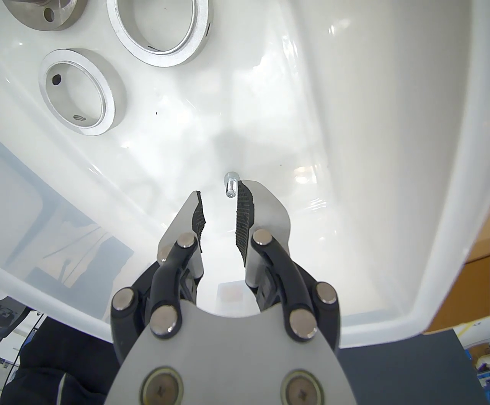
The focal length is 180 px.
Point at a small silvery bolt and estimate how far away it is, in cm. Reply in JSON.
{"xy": [230, 185], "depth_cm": 14.9}
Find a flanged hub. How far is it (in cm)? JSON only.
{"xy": [58, 15], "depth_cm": 8.3}
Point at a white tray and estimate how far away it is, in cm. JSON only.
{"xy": [382, 153], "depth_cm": 12.9}
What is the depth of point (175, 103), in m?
0.117
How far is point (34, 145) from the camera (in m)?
0.143
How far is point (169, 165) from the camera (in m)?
0.147
